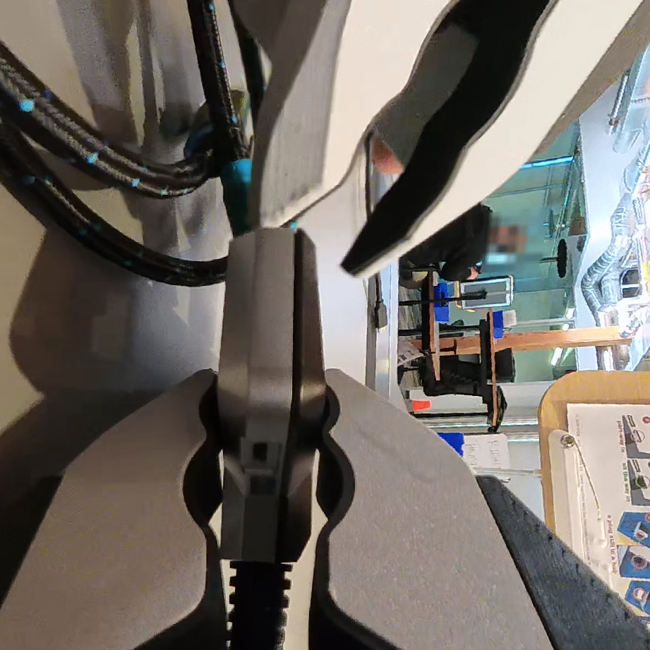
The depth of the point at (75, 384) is 0.119 meters.
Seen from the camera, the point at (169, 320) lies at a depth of 0.163 meters.
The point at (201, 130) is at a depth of 0.169 meters.
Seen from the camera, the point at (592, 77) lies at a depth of 0.160 meters.
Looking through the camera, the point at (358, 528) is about 0.081 meters away.
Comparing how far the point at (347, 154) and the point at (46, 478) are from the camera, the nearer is the point at (46, 478).
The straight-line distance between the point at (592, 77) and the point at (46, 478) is 0.157 meters.
